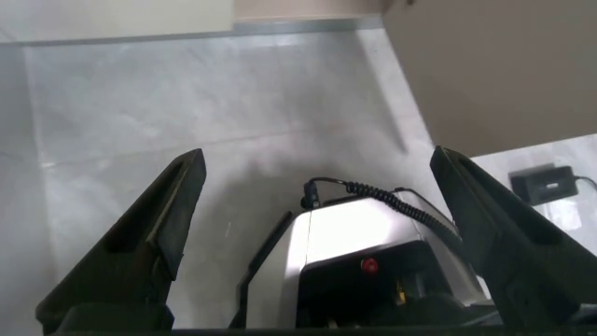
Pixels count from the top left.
From the look of it, the surface at (x=410, y=133) is 88.2 cm from the camera.
From the look of it, the surface at (x=246, y=102) is 77.8 cm from the camera.
From the look of it, the surface at (x=51, y=201) is 64.9 cm from the camera.
From the look of it, the surface at (x=350, y=289) is 53.7 cm from the camera.
From the look of it, the surface at (x=572, y=59) is 43.8 cm from the camera.
From the look of it, the surface at (x=481, y=93) is 59.5 cm from the camera.
